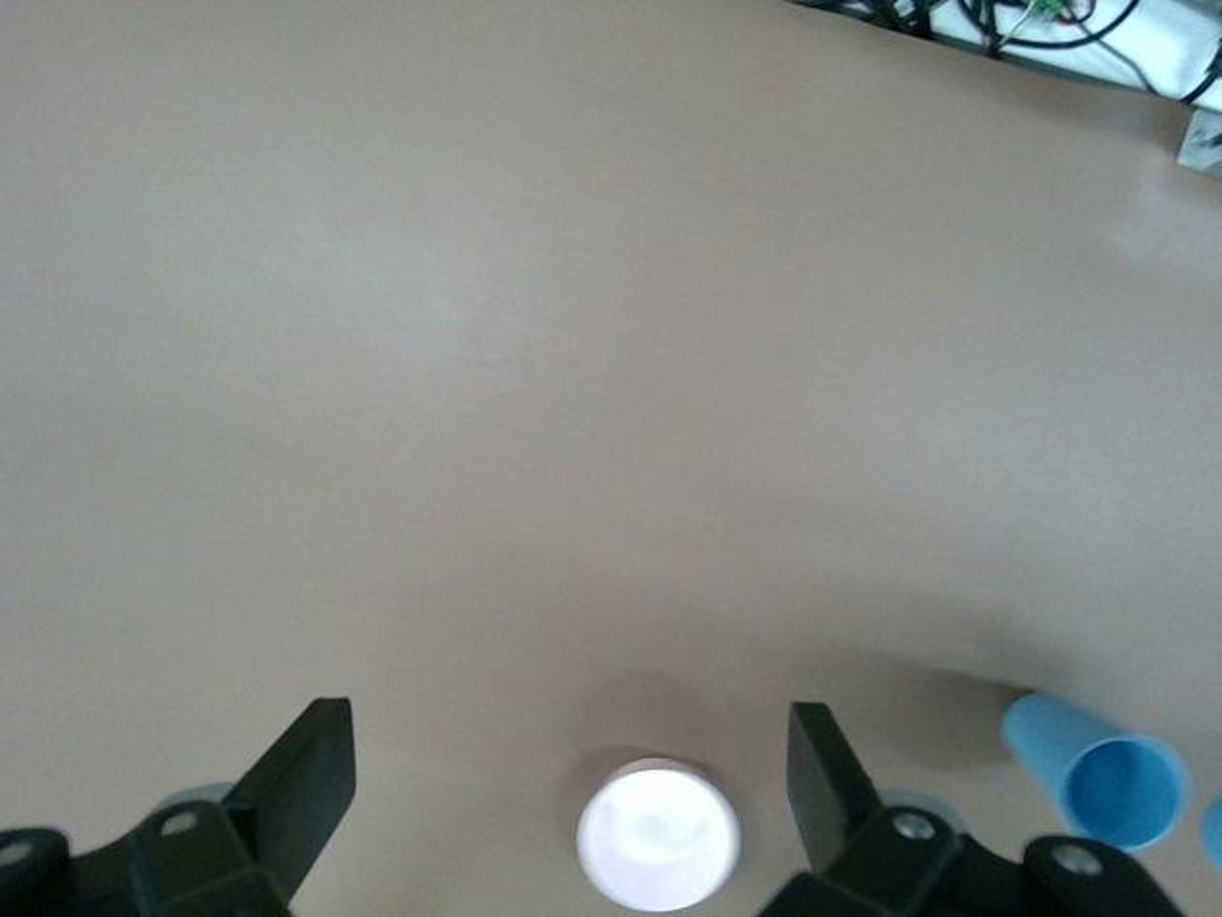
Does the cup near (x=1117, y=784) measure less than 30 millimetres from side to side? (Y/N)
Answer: N
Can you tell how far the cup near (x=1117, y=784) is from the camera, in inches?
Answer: roughly 20.3 inches
